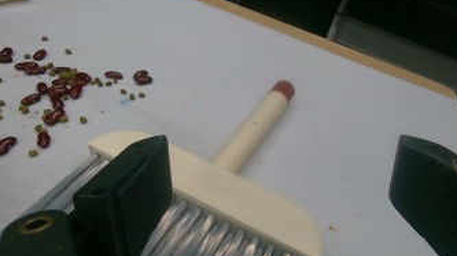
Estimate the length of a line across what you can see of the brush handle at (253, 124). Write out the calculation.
Real span ≈ 2.2 cm
Edges: (246, 119), (267, 135)
Apparent span = √((267 - 246)² + (135 - 119)²) = 26 px
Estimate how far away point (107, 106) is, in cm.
25.1
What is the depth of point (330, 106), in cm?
32.3
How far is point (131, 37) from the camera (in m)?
0.342
